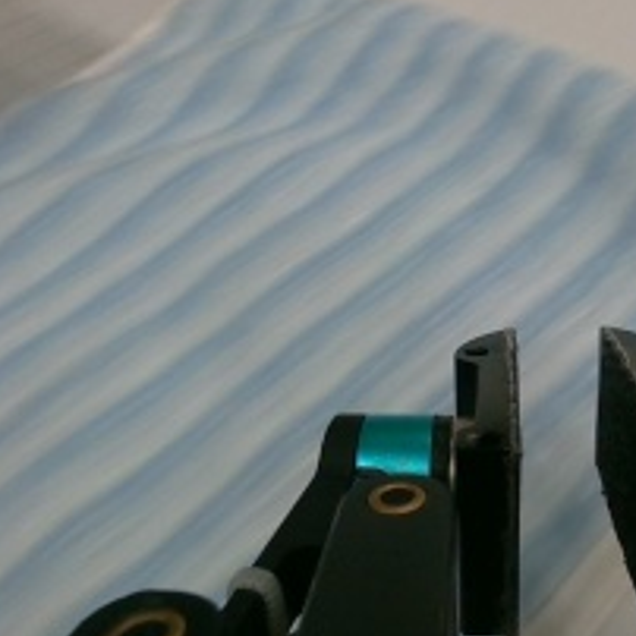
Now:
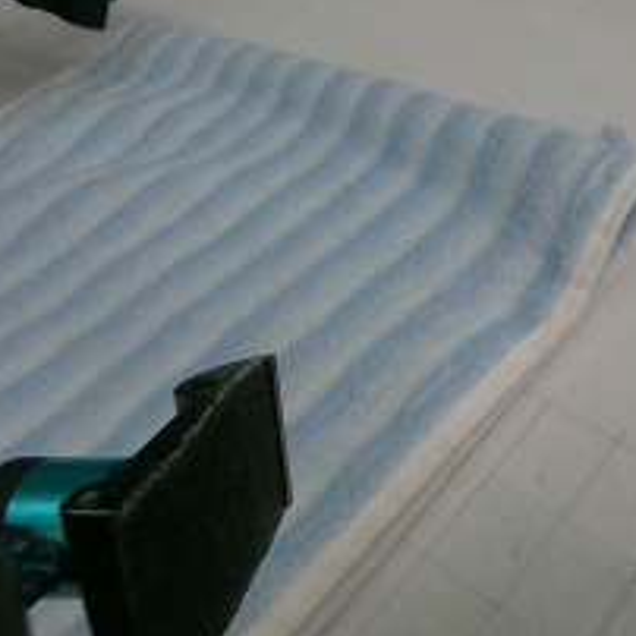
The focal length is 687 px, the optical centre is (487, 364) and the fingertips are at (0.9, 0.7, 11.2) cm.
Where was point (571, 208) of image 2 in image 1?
out of view
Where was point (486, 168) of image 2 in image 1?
out of view
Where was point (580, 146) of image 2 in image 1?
out of view
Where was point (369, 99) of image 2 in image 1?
[531, 69]
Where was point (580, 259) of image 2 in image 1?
out of view
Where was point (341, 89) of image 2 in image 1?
[496, 55]
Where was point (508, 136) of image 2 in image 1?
out of view
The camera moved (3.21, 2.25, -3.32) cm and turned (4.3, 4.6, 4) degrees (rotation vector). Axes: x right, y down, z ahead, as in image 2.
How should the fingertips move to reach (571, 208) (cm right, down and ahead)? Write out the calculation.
Match in image 1: out of view, so can't triangulate
Depth by eye ≈ 20.3 cm
Right of the camera = (x − centre x) × depth / focal length = (571 − 487) × 20.3 / 687 = 2.5 cm
Down from the camera = (y − centre y) × depth / focal length = (208 − 364) × 20.3 / 687 = -4.6 cm
From the fingertips = (right, down, depth) − fingertips = (2.5, -4.6, 20.3) − (0.9, 0.7, 11.2) = (1.6, -5.3, 9.1) cm
Between the fingers? no
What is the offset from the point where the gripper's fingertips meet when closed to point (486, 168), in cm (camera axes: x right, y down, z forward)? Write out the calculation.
Match in image 1: out of view, so can't triangulate
Depth by eye ≈ 22.1 cm
Right of the camera = (x − centre x) × depth / focal length = (486 − 487) × 22.1 / 687 = 0.0 cm
Down from the camera = (y − centre y) × depth / focal length = (168 − 364) × 22.1 / 687 = -6.3 cm
From the fingertips = (right, down, depth) − fingertips = (0.0, -6.3, 22.1) − (0.9, 0.7, 11.2) = (-0.9, -7.0, 10.9) cm
Between the fingers? no
